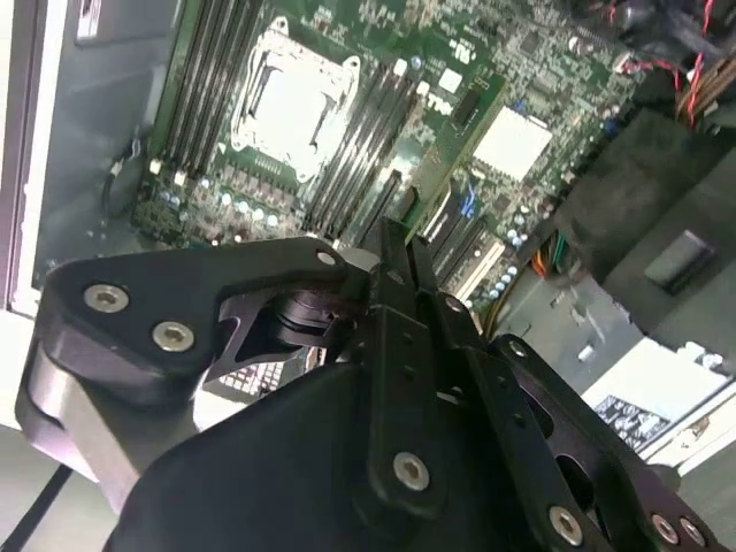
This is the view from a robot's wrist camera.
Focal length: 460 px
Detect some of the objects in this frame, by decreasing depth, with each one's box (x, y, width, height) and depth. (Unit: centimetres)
1. black memory slot: [437, 217, 47, 69]; 38.9 cm
2. black memory slot: [308, 66, 81, 161]; 37.6 cm
3. black memory slot: [355, 170, 47, 78]; 37.4 cm
4. green expansion card: [133, 0, 504, 309]; 37.1 cm
5. black memory slot: [335, 82, 81, 155]; 36.5 cm
6. black memory slot: [320, 80, 86, 156]; 33.6 cm
7. black memory slot: [181, 0, 56, 169]; 33.5 cm
8. black memory slot: [167, 2, 55, 159]; 33.4 cm
9. black memory slot: [193, 0, 69, 174]; 31.5 cm
10. black memory slot: [163, 2, 51, 153]; 31.5 cm
11. black plastic cover: [554, 110, 177, 173]; 27.2 cm

